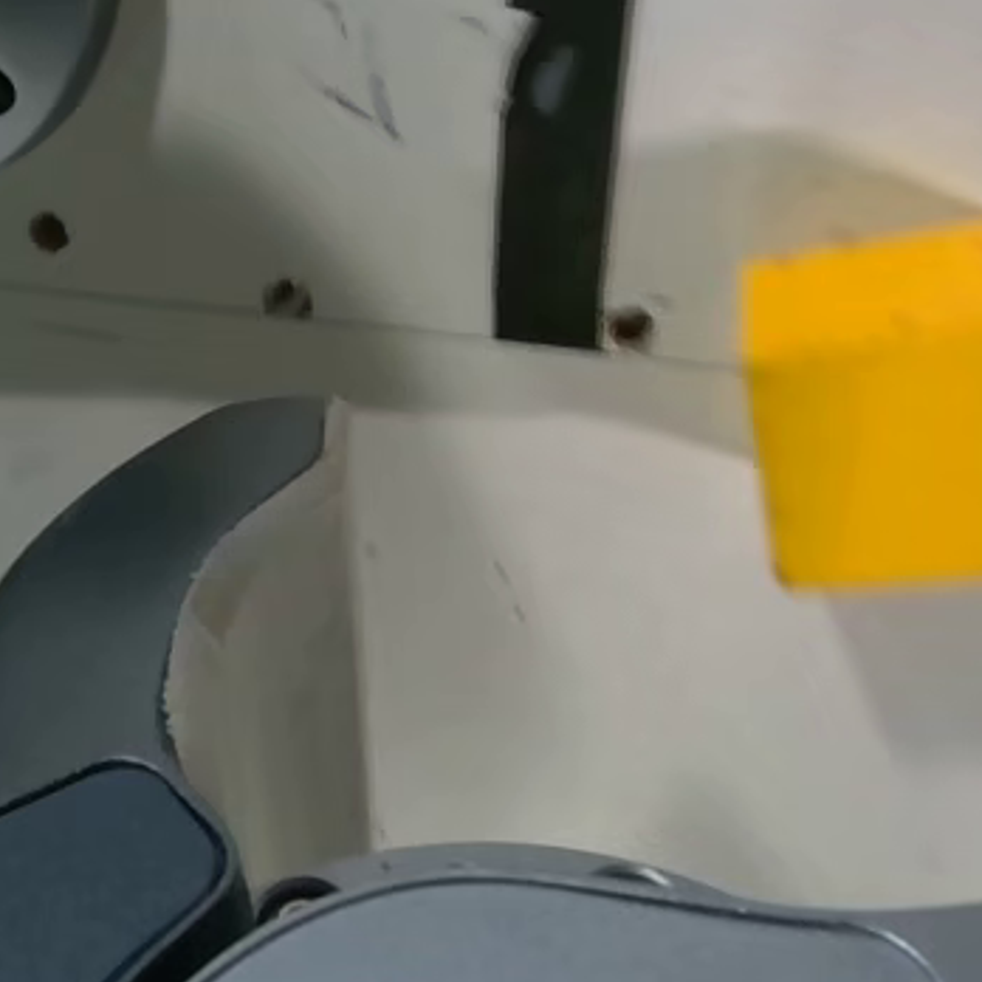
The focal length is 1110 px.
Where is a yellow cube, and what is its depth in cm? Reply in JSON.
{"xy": [907, 365], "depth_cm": 14.7}
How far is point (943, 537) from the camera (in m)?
0.16
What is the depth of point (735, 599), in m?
0.22
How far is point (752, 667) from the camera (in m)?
0.23
